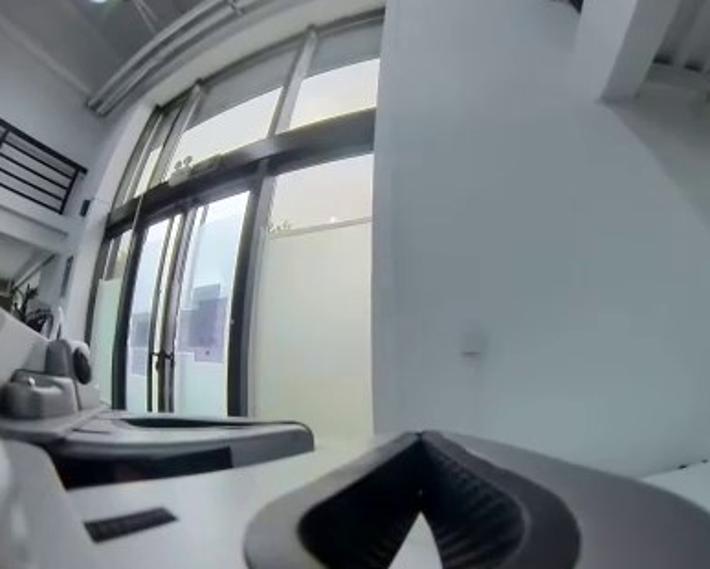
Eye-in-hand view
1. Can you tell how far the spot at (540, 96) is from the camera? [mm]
Estimated at 998 millimetres.
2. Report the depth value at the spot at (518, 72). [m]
About 1.076 metres.
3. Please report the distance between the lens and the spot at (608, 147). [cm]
I'd say 82.2 centimetres.
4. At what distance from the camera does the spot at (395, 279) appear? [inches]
Depth: 41.0 inches.
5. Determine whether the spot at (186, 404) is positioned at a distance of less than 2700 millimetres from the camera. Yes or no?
yes
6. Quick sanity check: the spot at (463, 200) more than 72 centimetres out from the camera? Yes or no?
yes
